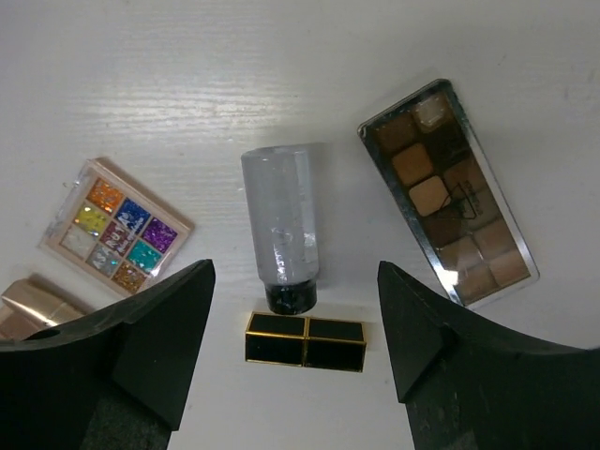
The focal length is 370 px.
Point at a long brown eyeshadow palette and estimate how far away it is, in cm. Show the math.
Pixel: (448, 220)
Edges: (405, 219), (493, 175)
Size in the image = sqrt((493 - 405)**2 + (219 - 175)**2) = 98 px
Actual size ~ 5.4 cm
Distance = focal length * actual size / size in the image = 370 * 5.4 / 98 = 20.4 cm
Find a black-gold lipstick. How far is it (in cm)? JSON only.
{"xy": [306, 340], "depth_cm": 22.7}
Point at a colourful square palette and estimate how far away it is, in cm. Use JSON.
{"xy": [116, 238], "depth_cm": 23.2}
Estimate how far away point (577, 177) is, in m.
0.21
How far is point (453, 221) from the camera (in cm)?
21.3
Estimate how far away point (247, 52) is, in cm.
19.6
